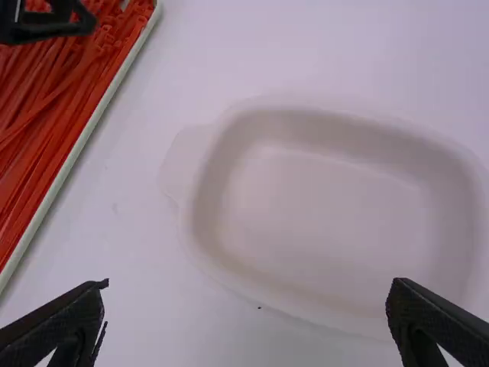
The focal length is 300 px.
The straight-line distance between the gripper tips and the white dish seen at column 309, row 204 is 0.150 meters.
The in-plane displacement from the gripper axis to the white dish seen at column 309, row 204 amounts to 0.049 meters right and 0.042 meters down.
